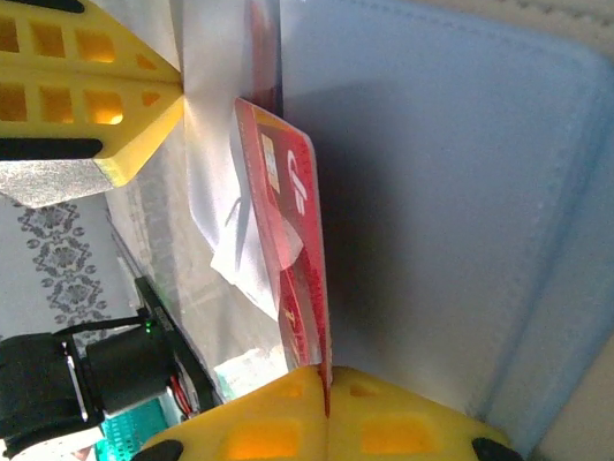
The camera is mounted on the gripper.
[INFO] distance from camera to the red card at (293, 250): 90 mm
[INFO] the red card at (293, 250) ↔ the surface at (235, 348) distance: 146 mm
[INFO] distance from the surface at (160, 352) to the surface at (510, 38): 376 mm
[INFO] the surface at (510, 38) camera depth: 54 mm
